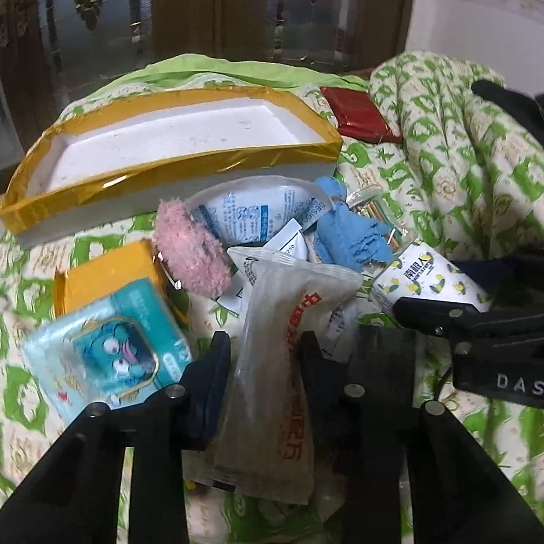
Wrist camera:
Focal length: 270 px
Which way should a wrist camera swing, left or right, to re-center its view from the pink fuzzy pouch to the red packet at pixel (357, 114)?
Right.
Reading the picture like a line of English text, which of the pink fuzzy pouch or the red packet at pixel (357, 114) would you reach first?
The pink fuzzy pouch.
Moving straight from the camera at a steady speed, which of the pink fuzzy pouch or the red packet at pixel (357, 114) would be reached sooner?
The pink fuzzy pouch.
